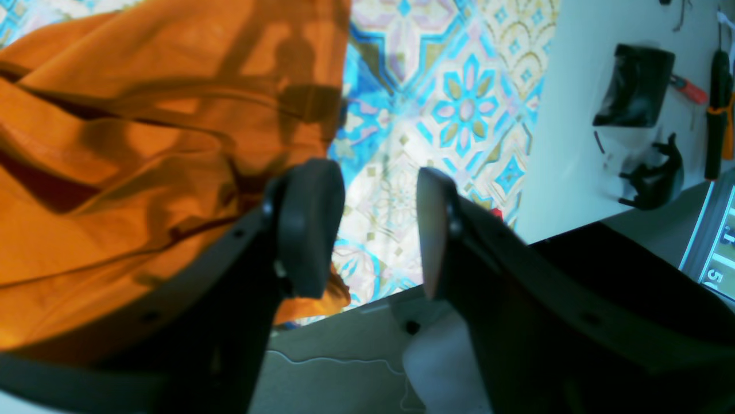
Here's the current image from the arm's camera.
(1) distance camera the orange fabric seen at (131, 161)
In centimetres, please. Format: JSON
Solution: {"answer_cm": 16.3}
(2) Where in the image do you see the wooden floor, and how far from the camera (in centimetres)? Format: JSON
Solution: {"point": null, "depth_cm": null}
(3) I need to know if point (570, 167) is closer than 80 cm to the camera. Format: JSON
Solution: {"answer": true}
